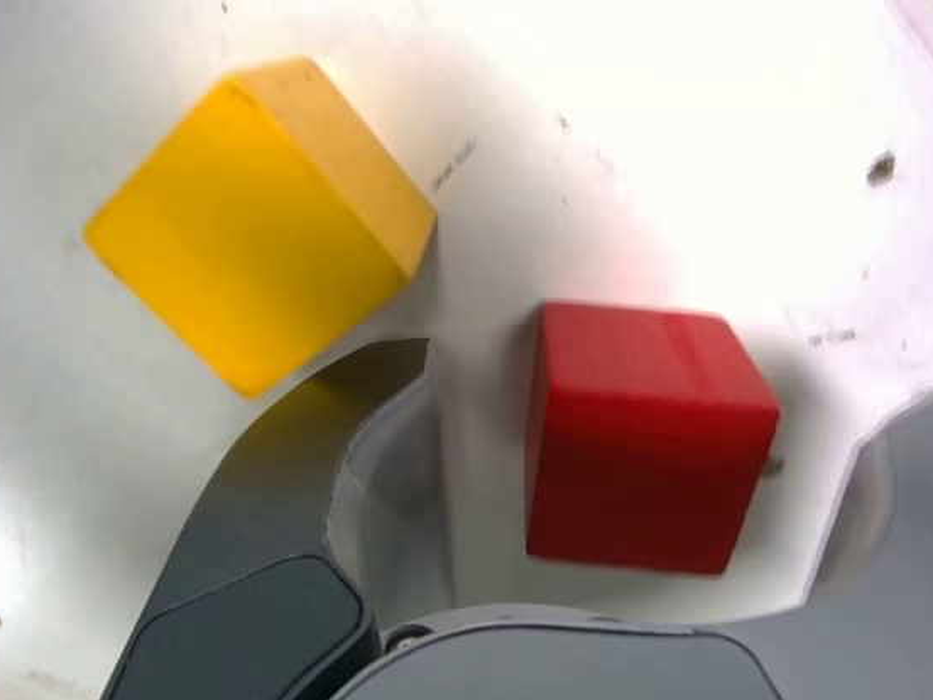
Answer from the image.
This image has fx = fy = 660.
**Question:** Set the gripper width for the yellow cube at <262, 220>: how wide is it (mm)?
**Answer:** 54 millimeters

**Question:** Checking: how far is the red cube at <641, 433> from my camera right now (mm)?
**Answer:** 109 millimeters

